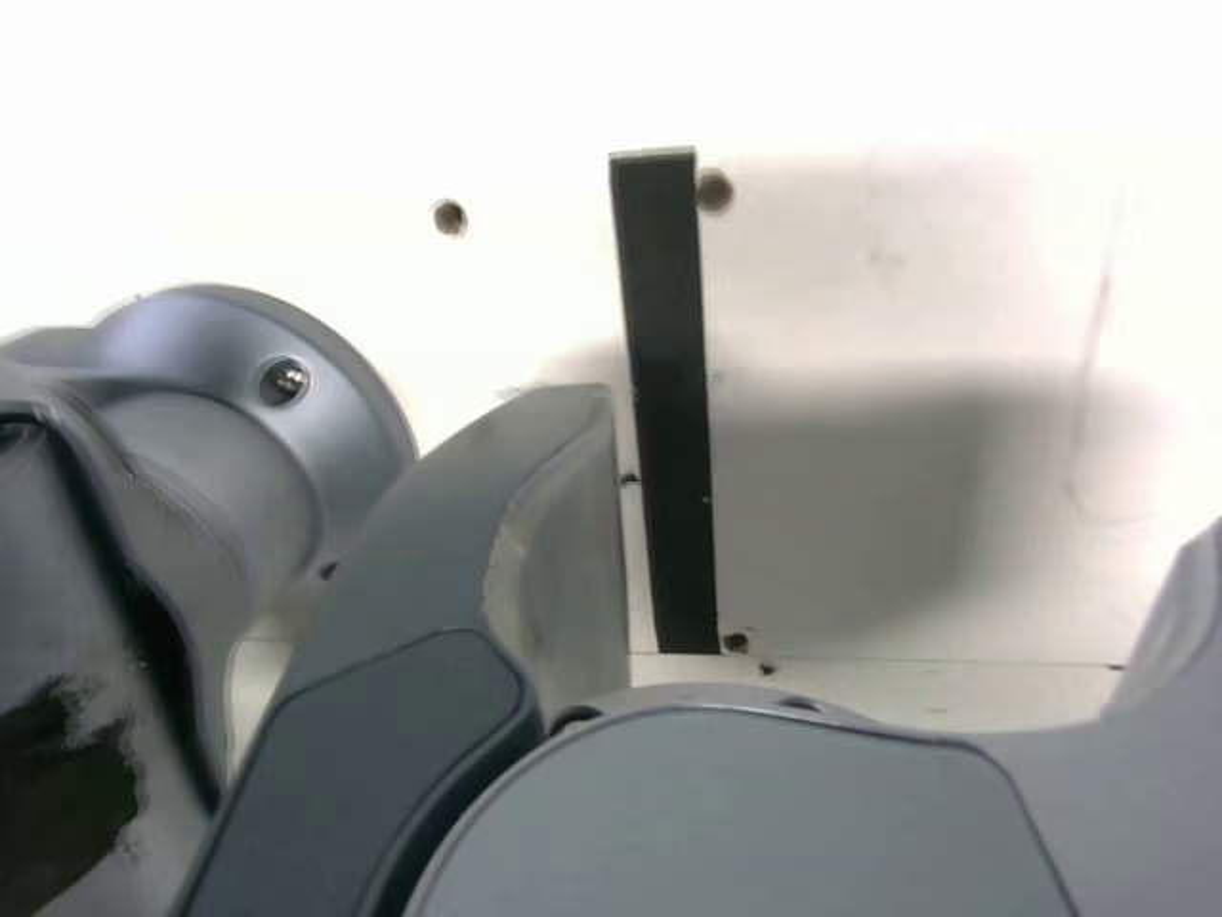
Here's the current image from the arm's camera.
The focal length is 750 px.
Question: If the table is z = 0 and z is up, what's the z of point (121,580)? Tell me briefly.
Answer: Its height is 80 mm.

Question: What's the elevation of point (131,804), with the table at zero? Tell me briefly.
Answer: It's 98 mm up.

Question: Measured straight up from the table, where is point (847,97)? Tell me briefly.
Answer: Its height is 0 mm.

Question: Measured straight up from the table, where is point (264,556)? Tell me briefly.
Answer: Its height is 45 mm.

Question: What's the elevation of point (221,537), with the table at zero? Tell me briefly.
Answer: It's 56 mm up.

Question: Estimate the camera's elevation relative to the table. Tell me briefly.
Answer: It's 182 mm up.

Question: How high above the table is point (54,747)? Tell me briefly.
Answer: Its height is 104 mm.

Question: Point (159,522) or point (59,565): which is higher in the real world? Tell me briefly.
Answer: Point (59,565) is higher.

